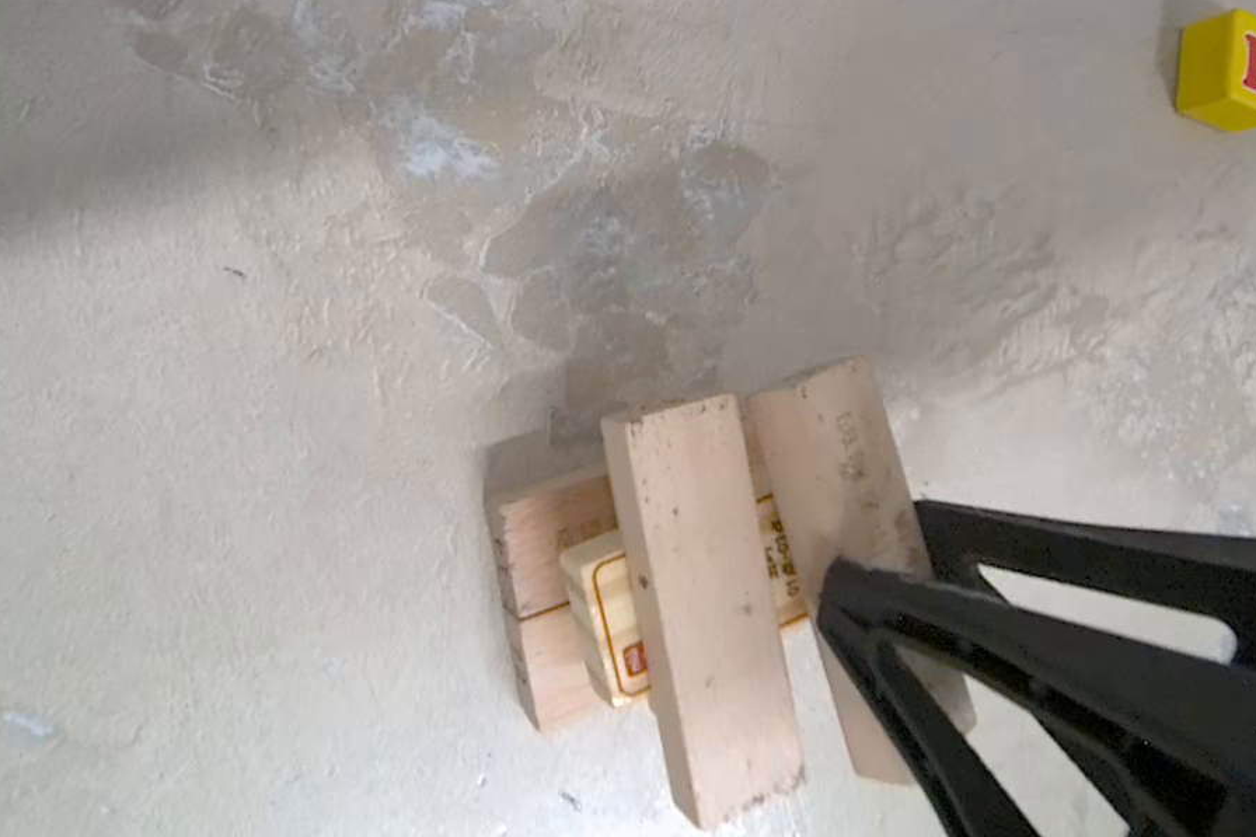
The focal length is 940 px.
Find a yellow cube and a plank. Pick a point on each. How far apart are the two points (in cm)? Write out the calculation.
Yellow cube: at (1237, 48), depth ≈ 30.5 cm
Plank: at (676, 452), depth ≈ 18.1 cm
Offset in the image plane ≈ 21.5 cm
Depth offset = 30.5 - 18.1 = 12.4 cm
Distance = √(offset in the image plane² + depth offset²) = √(21.5² + 12.4²) = 24.8 cm
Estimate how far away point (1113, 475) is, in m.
0.302
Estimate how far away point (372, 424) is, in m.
0.217
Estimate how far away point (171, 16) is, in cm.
20.6
